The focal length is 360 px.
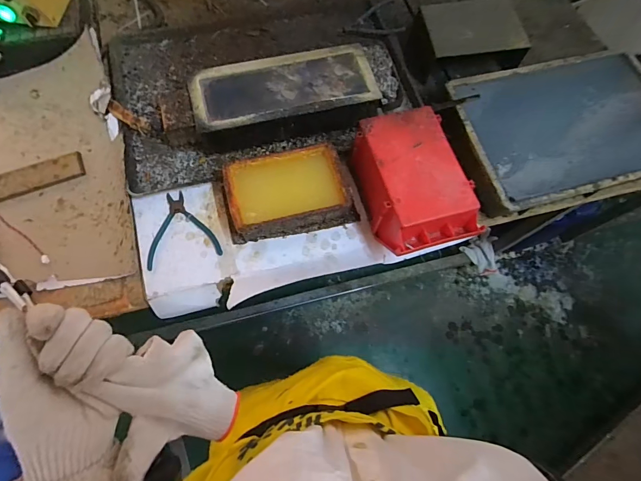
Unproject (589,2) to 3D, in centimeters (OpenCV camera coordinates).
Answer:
(94.2, -83.6, 126.9)

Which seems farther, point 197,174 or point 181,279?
point 197,174

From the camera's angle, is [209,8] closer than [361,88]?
No

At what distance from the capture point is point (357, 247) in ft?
2.13

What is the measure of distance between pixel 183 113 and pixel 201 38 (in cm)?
29.0

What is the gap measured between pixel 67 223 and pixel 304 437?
0.63 m

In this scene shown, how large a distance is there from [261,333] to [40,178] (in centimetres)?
91.0

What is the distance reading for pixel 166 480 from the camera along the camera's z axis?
0.977ft

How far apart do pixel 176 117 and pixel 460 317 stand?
135.2 cm

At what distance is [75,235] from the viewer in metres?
0.67

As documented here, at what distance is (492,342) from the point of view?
1.50 meters

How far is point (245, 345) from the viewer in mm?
1368

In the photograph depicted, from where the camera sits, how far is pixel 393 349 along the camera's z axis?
146.1 centimetres

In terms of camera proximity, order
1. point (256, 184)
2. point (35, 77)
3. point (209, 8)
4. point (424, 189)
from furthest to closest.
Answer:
point (209, 8) > point (35, 77) > point (256, 184) > point (424, 189)

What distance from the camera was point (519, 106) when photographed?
0.78 metres

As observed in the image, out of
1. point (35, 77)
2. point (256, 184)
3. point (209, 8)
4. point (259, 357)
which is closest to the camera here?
point (256, 184)

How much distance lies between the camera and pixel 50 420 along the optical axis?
265 mm

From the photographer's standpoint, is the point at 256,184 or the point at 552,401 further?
the point at 552,401

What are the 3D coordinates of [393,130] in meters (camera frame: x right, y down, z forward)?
(0.124, -0.186, 0.609)

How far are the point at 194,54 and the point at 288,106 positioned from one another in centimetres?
32.4

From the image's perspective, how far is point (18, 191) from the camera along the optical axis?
0.68 m

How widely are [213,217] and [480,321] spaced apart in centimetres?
129.2

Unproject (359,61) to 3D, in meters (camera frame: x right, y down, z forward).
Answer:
(0.076, -0.350, 0.703)
